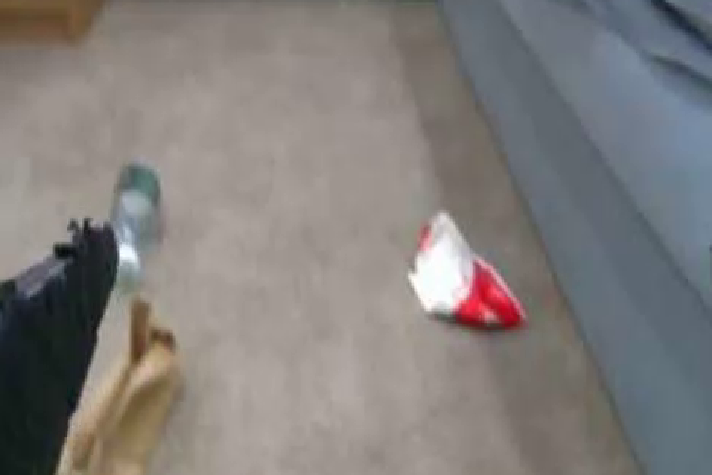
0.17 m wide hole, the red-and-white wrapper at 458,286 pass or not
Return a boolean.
true
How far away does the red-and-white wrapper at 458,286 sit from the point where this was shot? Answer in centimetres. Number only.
86.5
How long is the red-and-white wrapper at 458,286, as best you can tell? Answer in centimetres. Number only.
12.8
